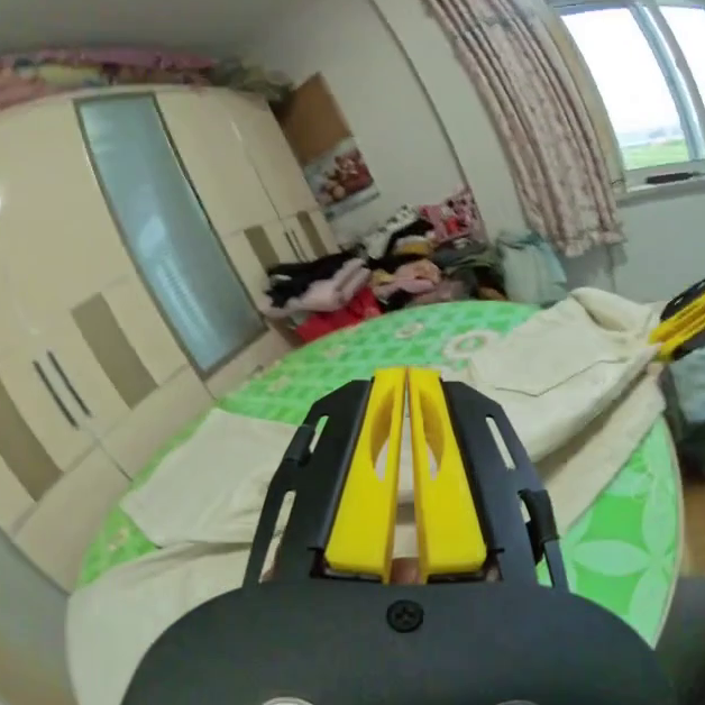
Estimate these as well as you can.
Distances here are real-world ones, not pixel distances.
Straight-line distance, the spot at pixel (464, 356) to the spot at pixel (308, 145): two hundred forty-eight centimetres.
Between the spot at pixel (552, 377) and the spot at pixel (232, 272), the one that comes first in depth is the spot at pixel (552, 377).
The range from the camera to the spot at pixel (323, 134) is two hundred twenty-five centimetres.
